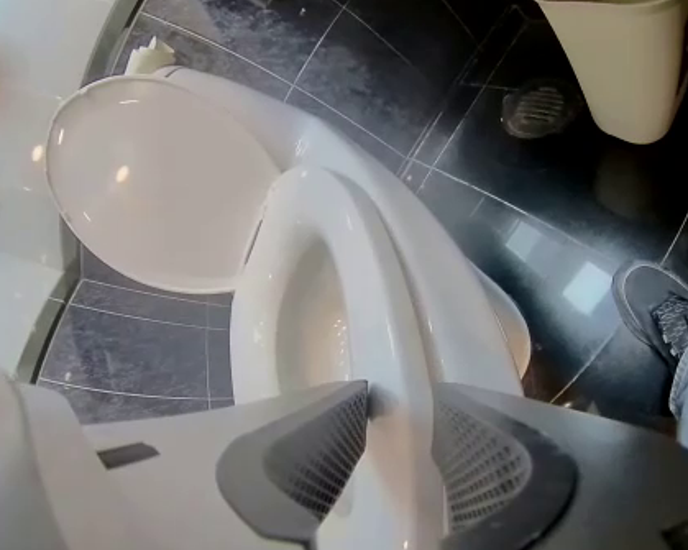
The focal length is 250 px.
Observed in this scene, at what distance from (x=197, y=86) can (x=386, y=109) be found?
49.8 centimetres

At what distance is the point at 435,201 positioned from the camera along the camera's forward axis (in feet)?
2.05

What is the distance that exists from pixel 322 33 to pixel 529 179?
23.30 inches

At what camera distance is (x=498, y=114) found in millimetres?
484

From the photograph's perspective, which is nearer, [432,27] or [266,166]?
[266,166]

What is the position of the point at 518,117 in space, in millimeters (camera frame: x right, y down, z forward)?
(407, -388, 437)

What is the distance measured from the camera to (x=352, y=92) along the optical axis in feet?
1.84

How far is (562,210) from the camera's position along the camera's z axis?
34.9 centimetres

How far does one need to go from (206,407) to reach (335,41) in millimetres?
920

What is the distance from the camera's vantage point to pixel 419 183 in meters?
0.69

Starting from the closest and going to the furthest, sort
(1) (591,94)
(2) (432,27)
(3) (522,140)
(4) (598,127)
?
1. (1) (591,94)
2. (4) (598,127)
3. (3) (522,140)
4. (2) (432,27)

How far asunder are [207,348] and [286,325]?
43.8cm

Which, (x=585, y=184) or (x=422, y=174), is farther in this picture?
(x=422, y=174)

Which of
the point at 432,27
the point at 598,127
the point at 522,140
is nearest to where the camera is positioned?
the point at 598,127

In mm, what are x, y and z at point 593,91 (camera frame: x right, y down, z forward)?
(380, -296, 206)

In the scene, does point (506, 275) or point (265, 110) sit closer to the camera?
point (265, 110)

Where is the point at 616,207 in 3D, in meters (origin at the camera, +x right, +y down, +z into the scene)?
(0.468, -0.114, 0.262)

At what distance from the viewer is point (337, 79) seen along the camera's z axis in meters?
0.53

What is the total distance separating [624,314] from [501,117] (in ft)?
1.77

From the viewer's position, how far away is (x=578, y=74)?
208 millimetres

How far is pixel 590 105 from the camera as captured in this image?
0.810ft

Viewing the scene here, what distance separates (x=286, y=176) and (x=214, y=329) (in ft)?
1.96

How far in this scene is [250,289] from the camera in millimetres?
402
